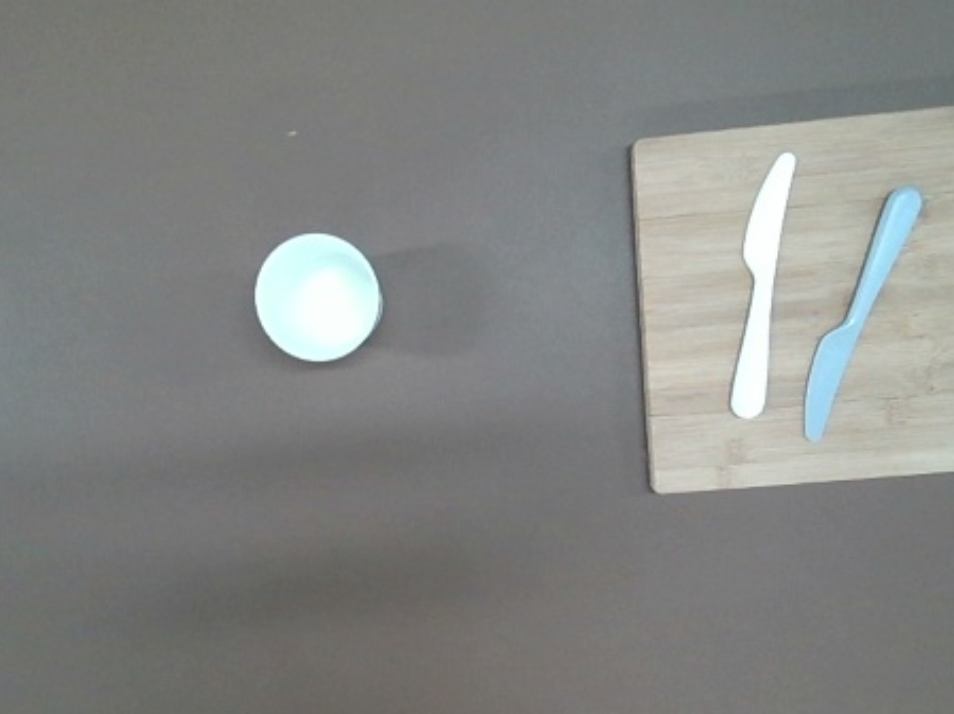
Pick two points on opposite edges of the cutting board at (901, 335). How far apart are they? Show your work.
True size ≈ 23.6 cm
Opposite edges: (884, 116), (912, 472)
Size in the image = sqrt((912 - 884)^2 + (472 - 116)^2) = 357 px
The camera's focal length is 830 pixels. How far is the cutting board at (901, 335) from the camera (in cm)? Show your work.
Distance from the camera = focal length * true size / size in the image = 830 * 23.6 / 357 = 54.9 cm
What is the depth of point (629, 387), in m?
0.578
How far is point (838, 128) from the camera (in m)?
0.530
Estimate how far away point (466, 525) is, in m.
0.600
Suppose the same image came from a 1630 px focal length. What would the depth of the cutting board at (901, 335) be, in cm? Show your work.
Distance from the camera = focal length * true size / size in the image = 1630 * 23.6 / 357 = 107.8 cm
